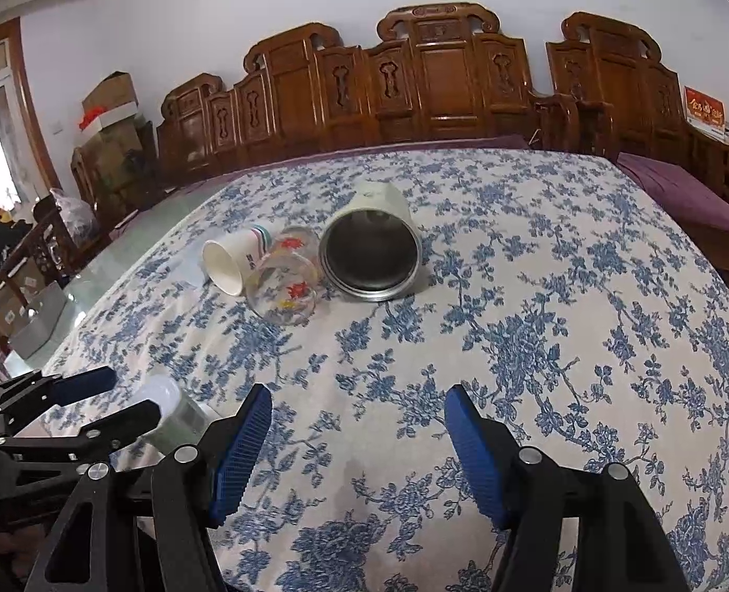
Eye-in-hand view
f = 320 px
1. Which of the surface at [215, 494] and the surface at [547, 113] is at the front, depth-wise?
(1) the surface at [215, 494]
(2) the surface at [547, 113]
(1) the surface at [215, 494]
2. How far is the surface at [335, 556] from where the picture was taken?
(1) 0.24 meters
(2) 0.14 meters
(2) 0.14 meters
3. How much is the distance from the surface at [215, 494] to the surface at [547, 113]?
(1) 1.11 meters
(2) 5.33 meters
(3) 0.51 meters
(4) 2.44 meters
(1) 1.11 meters
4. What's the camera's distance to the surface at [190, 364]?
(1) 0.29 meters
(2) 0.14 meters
(1) 0.29 meters
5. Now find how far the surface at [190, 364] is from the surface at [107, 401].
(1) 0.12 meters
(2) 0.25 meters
(1) 0.12 meters
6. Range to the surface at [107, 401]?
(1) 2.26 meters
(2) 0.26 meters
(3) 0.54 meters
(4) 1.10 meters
(2) 0.26 meters
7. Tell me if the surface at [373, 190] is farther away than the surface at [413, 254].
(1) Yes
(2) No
(1) Yes
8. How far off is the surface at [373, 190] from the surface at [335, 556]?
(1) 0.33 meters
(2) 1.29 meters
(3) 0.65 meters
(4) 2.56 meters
(1) 0.33 meters
